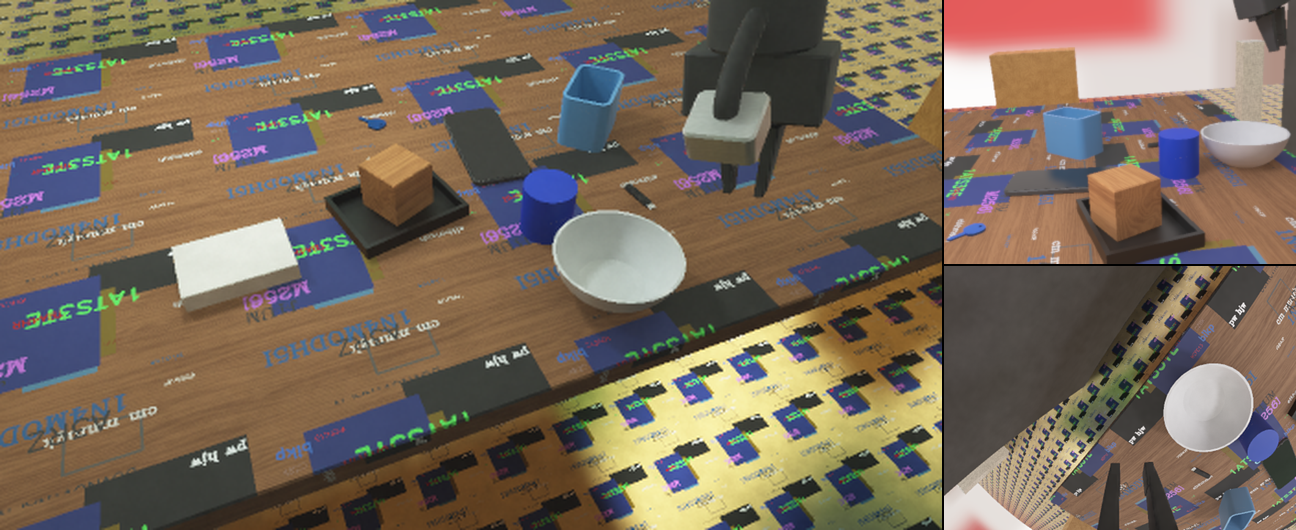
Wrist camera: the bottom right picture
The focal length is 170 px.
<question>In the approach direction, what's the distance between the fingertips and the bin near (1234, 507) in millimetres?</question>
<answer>22</answer>
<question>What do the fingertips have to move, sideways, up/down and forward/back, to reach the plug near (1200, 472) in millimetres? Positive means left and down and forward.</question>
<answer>-147, 157, 94</answer>
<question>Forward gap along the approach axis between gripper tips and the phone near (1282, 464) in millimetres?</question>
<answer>47</answer>
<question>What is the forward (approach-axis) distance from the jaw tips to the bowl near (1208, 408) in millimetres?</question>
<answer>123</answer>
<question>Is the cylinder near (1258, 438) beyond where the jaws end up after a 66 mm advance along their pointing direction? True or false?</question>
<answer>false</answer>
